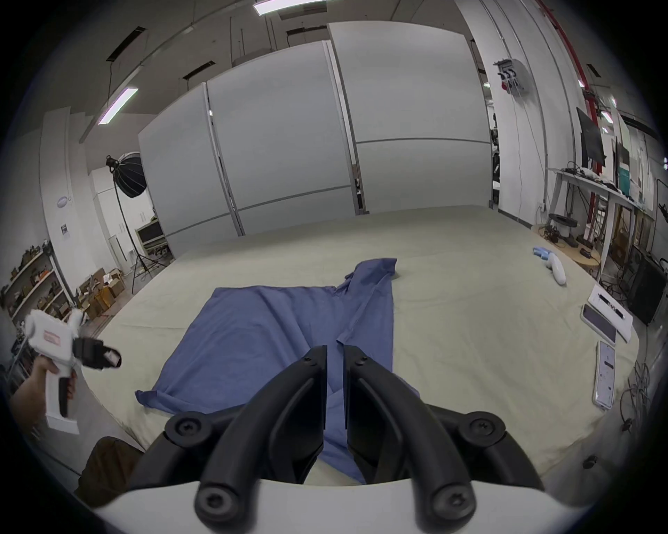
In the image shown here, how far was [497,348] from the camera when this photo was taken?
25.9cm

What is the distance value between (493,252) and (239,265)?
94.8 cm

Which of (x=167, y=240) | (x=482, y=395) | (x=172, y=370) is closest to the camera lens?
(x=482, y=395)

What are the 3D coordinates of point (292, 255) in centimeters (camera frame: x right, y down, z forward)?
(-15.7, -4.5, 74.0)

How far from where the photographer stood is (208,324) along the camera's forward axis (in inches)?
17.97

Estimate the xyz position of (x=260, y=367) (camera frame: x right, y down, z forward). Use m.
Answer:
(-0.142, 0.192, 0.335)

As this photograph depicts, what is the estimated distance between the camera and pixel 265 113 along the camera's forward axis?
110.0 centimetres

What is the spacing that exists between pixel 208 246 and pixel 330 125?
46.00 inches

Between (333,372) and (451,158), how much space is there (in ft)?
5.34

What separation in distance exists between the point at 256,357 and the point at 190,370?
17.5 cm

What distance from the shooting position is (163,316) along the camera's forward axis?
520mm

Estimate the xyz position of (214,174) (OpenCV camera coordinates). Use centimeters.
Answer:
(-97.6, -75.8, 131.1)

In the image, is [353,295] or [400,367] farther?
[353,295]

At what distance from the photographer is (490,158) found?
1.15 m

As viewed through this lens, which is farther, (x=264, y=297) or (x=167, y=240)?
(x=167, y=240)

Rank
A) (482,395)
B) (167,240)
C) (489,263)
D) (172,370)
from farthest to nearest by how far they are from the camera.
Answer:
(167,240) → (489,263) → (172,370) → (482,395)

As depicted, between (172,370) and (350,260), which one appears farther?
(350,260)

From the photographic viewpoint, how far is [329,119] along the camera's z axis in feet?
3.70

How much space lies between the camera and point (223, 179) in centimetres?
133.7

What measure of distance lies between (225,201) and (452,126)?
1.90 metres

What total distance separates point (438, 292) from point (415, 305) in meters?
0.07

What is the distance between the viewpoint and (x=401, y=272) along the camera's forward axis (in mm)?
519

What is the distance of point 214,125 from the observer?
111.8 cm
